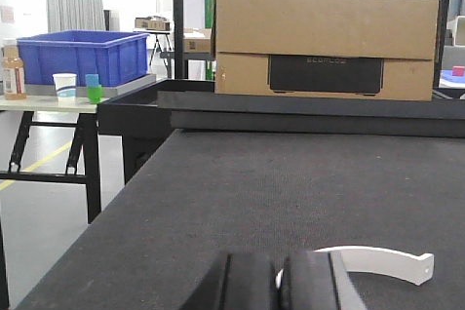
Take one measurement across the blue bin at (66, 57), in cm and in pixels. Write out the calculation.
Actual span ≈ 47.0 cm
Endpoints: (20, 56), (147, 60)
Span in pixels = √((147 − 20)² + (60 − 56)²) = 127 px
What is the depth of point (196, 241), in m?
0.524
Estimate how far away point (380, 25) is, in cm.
100.4
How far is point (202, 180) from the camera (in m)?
0.717
